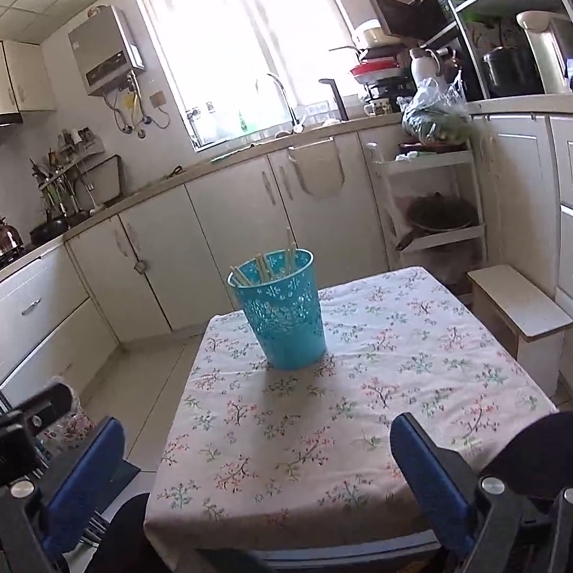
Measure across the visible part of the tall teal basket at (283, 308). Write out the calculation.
True span ≈ 10.6 cm
Edges: (251, 326), (319, 301)
Span in pixels = √((319 − 251)² + (326 − 301)²) = 72 px
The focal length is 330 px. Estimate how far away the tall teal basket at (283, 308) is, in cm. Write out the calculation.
Distance from the camera = focal length × true span / span in pixels = 330 × 10.6 / 72 = 48.6 cm
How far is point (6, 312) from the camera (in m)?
1.08
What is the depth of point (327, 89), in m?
1.43
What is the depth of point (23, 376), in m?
1.11
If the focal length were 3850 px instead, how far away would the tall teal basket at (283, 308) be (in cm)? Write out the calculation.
Distance from the camera = focal length × true span / span in pixels = 3850 × 10.6 / 72 = 566.8 cm
